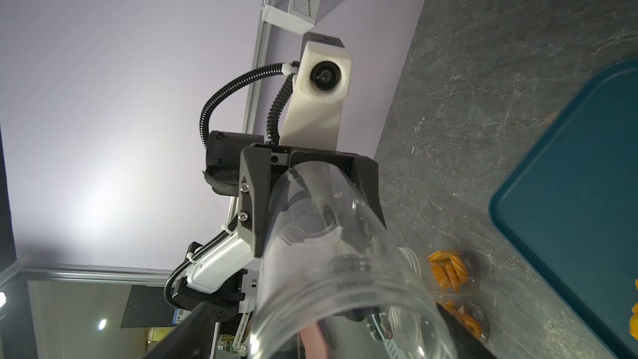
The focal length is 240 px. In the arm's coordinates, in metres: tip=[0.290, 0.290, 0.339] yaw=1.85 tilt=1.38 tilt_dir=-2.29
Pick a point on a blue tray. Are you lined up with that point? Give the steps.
Blue tray: pixel (574, 208)
Spot straight below the gripper: right of the image
Offset right in the image: about -0.042 m
Offset up in the image: about 0.109 m
Image right, in the arm's axes = (cos(yaw), sin(yaw)) = (cos(1.85), sin(1.85)) = (-0.276, 0.961)
Image up, in the arm's axes = (-sin(yaw), cos(yaw)) = (-0.961, -0.276)
Move = offset right * image right + offset up * image up = -0.042 * (-0.276, 0.961) + 0.109 * (-0.961, -0.276) = (-0.093, -0.070) m
New position = tip + move = (0.290, 0.290) + (-0.093, -0.070) = (0.197, 0.220) m
Distance to move = sqrt((-0.093)^2 + (-0.070)^2) = 0.116 m
Lined up (within 0.02 m)? 0.116 >= 0.02, so no
